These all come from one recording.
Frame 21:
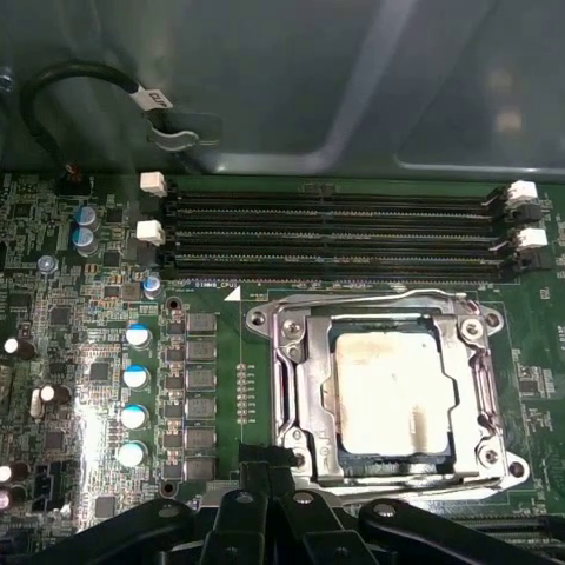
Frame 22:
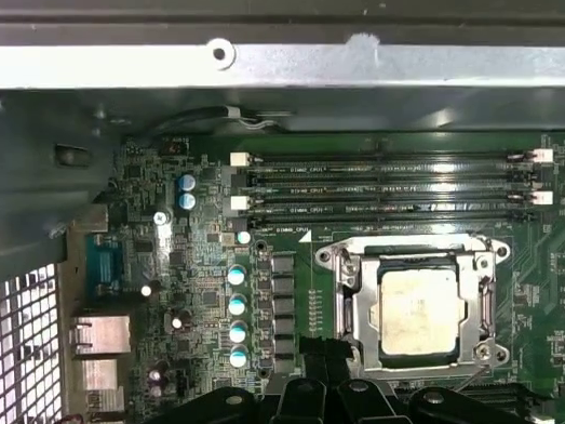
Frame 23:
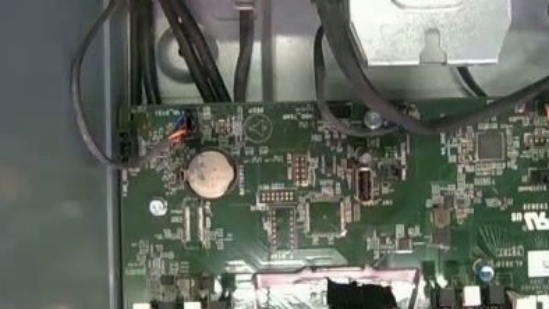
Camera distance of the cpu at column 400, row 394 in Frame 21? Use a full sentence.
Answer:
From the lens, the cpu at column 400, row 394 in Frame 21 is about 6.7 in away.
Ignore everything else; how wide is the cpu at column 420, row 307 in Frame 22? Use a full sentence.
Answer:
The real-world width of the cpu at column 420, row 307 in Frame 22 is close to 1.8 in.
